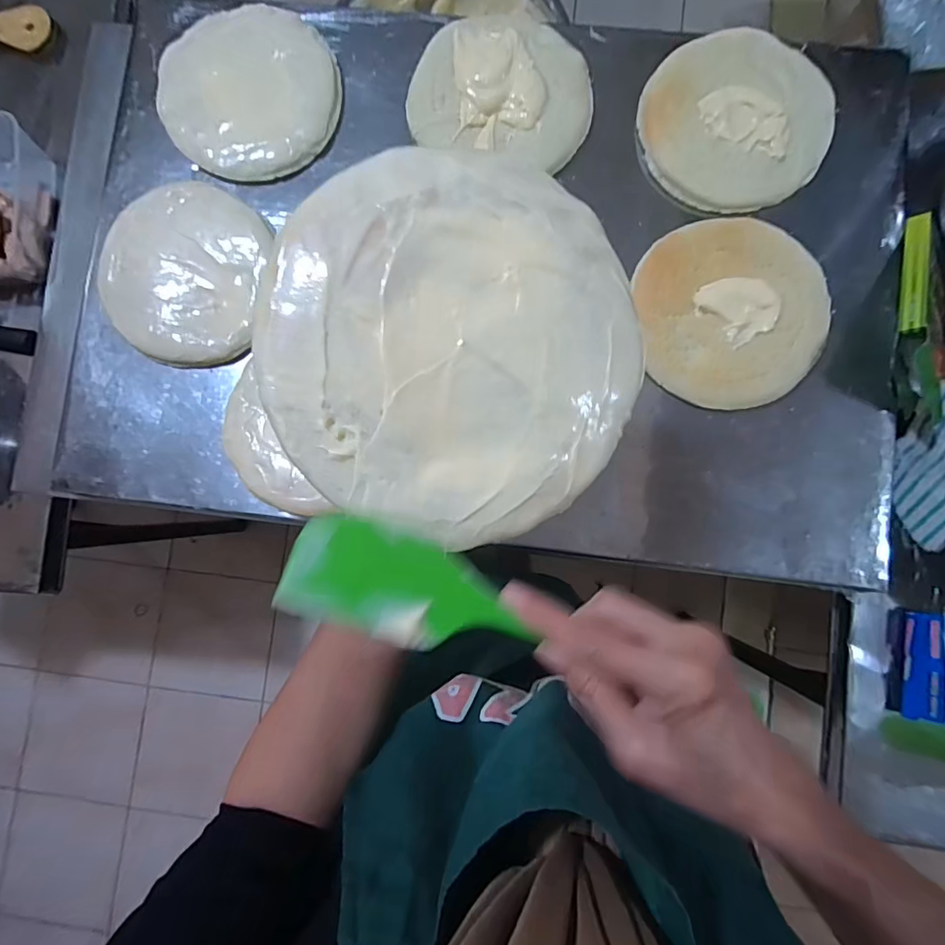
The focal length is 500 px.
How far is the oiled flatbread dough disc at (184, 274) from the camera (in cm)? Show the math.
Edges: (184, 180), (184, 367)
True size ~ 20.6 cm
Size in pixels = 367 - 180 = 187 px
Depth = focal length * true size / size in pixels = 500 * 20.6 / 187 = 55.1 cm
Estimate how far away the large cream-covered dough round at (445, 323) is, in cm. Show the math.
Edges: (451, 152), (453, 551)
True size ~ 20.5 cm
Size in pixels = sqrt((453 - 451)**2 + (551 - 152)**2) = 399 px
Depth = focal length * true size / size in pixels = 500 * 20.5 / 399 = 25.7 cm
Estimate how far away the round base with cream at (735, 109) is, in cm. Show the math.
Edges: (635, 121), (836, 120)
True size ~ 21.8 cm
Size in pixels = sqrt((836 - 635)**2 + (121 - 120)**2) = 201 px
Depth = focal length * true size / size in pixels = 500 * 21.8 / 201 = 54.2 cm
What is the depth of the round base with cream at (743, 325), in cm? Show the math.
Edges: (635, 312), (831, 312)
True size ~ 20.5 cm
Size in pixels = 831 - 635 = 196 px
Depth = focal length * true size / size in pixels = 500 * 20.5 / 196 = 52.3 cm
